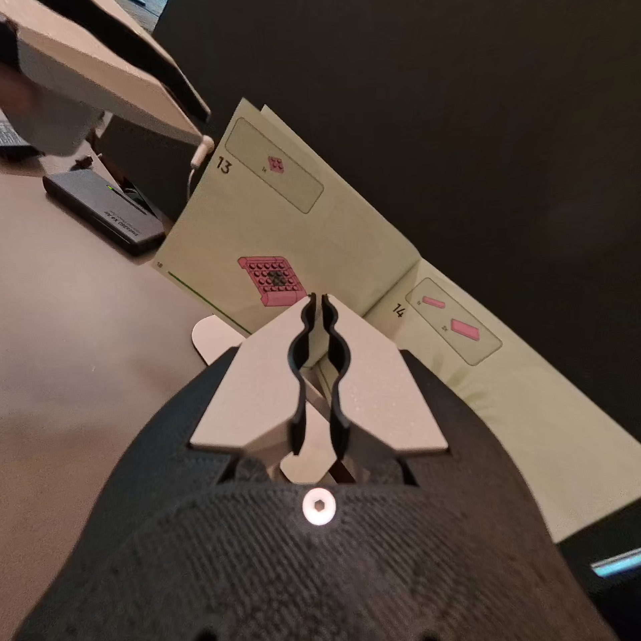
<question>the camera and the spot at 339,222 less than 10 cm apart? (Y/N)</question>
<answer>N</answer>
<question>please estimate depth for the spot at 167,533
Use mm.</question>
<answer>46 mm</answer>
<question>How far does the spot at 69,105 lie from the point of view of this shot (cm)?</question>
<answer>11.6 cm</answer>
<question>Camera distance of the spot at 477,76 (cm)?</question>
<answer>13.7 cm</answer>
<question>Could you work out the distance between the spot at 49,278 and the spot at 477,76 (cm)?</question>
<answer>38.8 cm</answer>
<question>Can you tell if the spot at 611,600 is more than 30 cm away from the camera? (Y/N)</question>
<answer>Y</answer>
